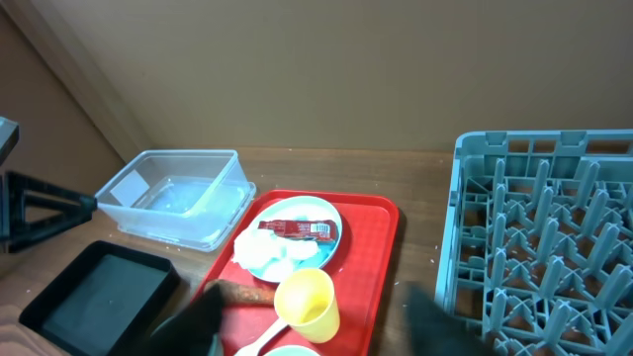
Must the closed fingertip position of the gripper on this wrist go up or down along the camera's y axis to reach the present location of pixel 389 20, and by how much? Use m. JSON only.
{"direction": "up", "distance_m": 0.287}

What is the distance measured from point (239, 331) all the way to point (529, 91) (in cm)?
58.1

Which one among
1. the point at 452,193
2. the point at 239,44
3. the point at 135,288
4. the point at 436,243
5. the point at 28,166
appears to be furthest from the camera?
the point at 28,166

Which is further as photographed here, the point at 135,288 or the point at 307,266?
the point at 135,288

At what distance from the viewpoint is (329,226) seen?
54.2cm

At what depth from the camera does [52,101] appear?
0.812 metres

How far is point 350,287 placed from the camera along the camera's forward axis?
0.477m

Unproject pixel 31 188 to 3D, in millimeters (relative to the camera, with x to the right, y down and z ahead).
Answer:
(-270, 10, 304)

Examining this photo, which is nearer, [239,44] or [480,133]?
[480,133]

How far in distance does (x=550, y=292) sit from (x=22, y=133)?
107.1 centimetres

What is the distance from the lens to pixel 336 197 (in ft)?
2.008

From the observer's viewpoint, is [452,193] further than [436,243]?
No

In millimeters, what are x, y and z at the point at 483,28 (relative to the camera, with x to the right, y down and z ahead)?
(250, -220, 468)

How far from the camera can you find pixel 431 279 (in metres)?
0.451

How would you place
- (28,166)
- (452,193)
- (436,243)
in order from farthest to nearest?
1. (28,166)
2. (436,243)
3. (452,193)

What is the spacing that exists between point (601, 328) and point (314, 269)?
31.9 cm

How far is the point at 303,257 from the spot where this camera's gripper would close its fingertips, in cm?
42.7

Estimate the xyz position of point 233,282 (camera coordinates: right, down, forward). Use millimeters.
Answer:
(-130, 173, 527)

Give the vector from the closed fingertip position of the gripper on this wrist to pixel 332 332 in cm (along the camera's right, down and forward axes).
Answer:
(2.6, 16.9, 32.5)

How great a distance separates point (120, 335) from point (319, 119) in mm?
532

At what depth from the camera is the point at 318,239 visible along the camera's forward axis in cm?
52.1

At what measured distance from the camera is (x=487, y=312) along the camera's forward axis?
39.1cm

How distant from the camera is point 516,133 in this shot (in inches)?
18.80

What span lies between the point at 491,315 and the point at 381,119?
0.402 meters

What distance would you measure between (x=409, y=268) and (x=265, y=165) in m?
0.436

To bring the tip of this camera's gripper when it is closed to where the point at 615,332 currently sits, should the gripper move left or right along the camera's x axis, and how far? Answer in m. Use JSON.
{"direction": "right", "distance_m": 0.295}

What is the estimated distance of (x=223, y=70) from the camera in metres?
0.718
